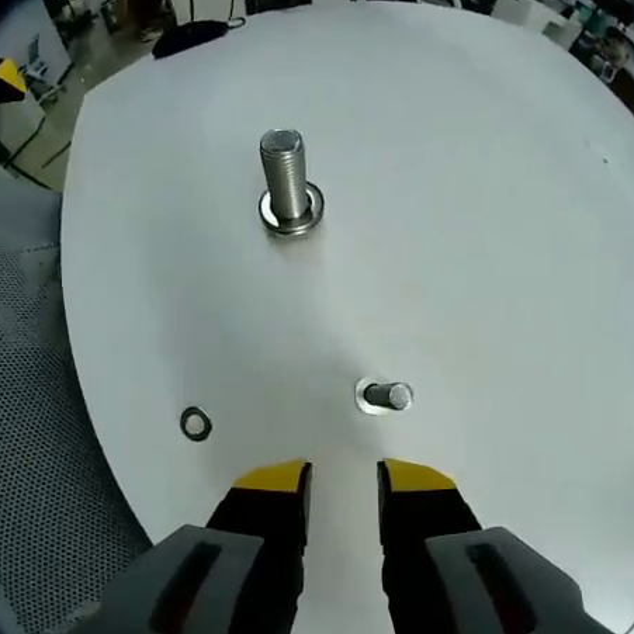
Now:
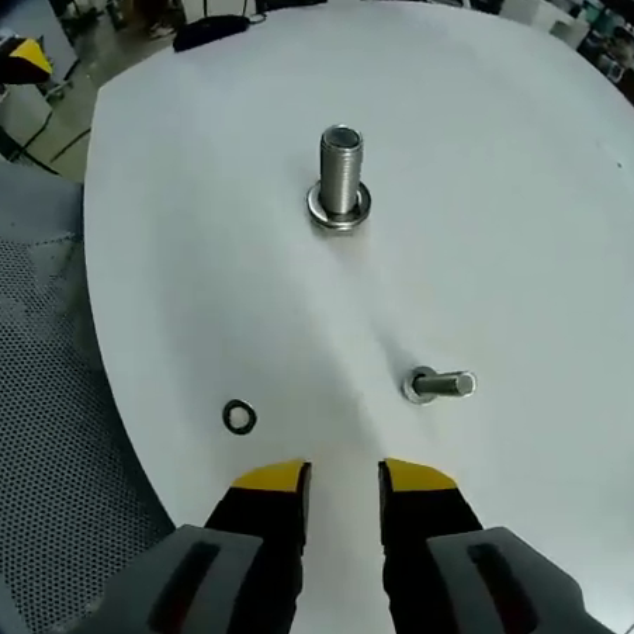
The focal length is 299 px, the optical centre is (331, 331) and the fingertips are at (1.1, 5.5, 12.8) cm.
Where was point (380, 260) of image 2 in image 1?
[337, 264]
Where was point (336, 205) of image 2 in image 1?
[286, 211]
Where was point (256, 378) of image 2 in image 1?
[214, 384]
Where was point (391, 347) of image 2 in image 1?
[345, 356]
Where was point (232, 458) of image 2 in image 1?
[191, 464]
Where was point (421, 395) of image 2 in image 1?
[374, 405]
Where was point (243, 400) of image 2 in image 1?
[199, 407]
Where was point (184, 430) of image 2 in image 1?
[148, 436]
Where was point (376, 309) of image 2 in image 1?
[330, 316]
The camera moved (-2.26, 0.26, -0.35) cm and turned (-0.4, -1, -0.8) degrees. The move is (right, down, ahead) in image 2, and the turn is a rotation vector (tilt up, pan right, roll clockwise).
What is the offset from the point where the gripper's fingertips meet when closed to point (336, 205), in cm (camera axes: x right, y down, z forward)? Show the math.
In image 1: (286, 211)
Lens distortion: too large to triangulate
Estimated depth ≈ 14.9 cm
Right of the camera ≈ 0.3 cm
Down from the camera ≈ -6.7 cm
Offset = (right, down, depth) - fingertips = (0.3, -6.7, 14.9) - (1.1, 5.5, 12.8) = (-0.8, -12.2, 2.1) cm
If I closed now, would that point be between the fingertips? no
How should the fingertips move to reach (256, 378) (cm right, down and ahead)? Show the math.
In image 1: (214, 384)
Lens distortion: too large to triangulate
Estimated depth ≈ 15.6 cm
Right of the camera = (x - centre x) · depth / focal length = (256 - 331) · 15.6 / 299 = -3.9 cm
Down from the camera = (y - centre y) · depth / focal length = (378 - 331) · 15.6 / 299 = 2.5 cm
Offset = (right, down, depth) - fingertips = (-3.9, 2.5, 15.6) - (1.1, 5.5, 12.8) = (-5.0, -3.0, 2.8) cm
If I closed now, would that point be between the fingertips? no
